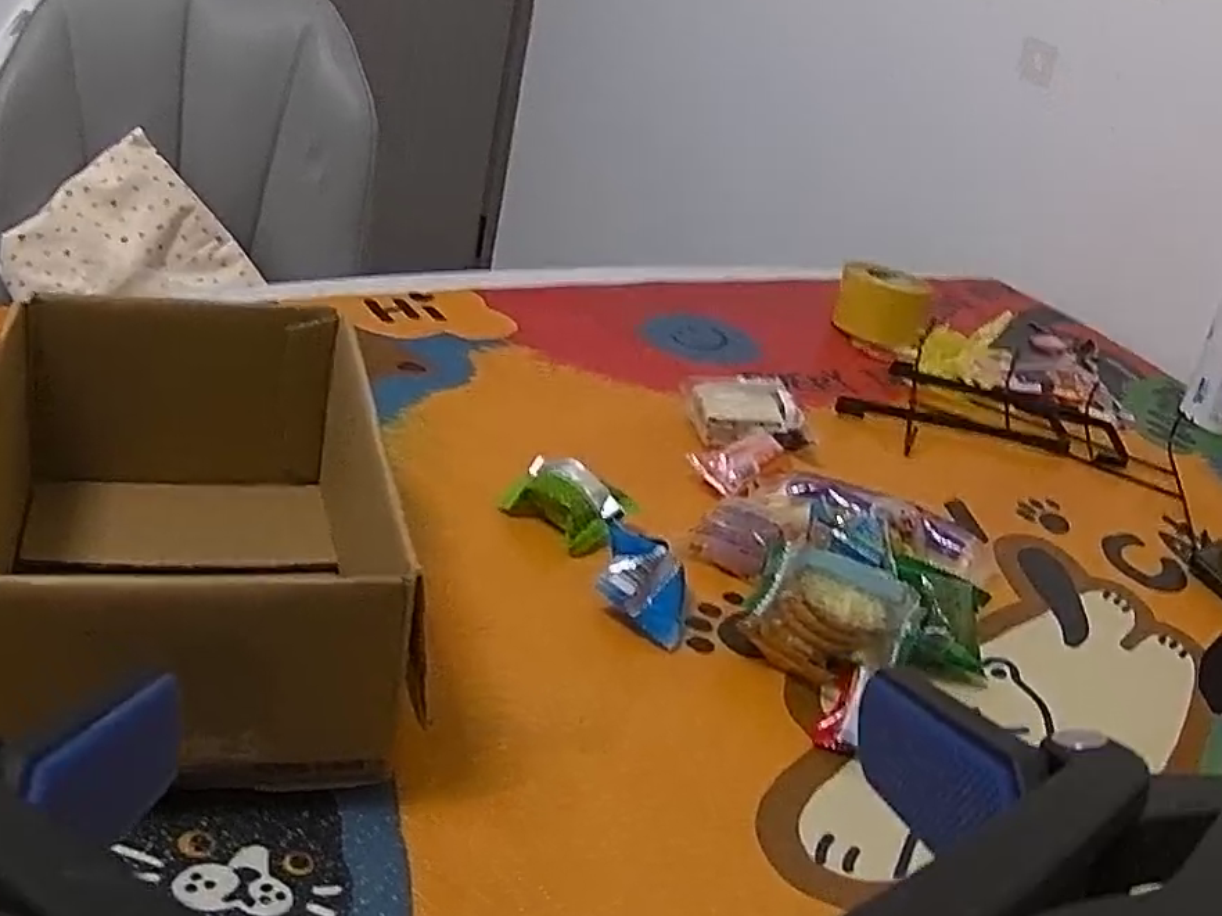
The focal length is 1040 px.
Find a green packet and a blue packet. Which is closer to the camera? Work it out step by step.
Green packet: at (560, 488), depth ~ 51.5 cm
Blue packet: at (644, 582), depth ~ 46.0 cm
Depths: 46.0 < 51.5
Closer: blue packet
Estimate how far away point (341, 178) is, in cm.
118.2
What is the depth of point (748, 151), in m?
1.597
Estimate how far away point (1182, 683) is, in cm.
47.9
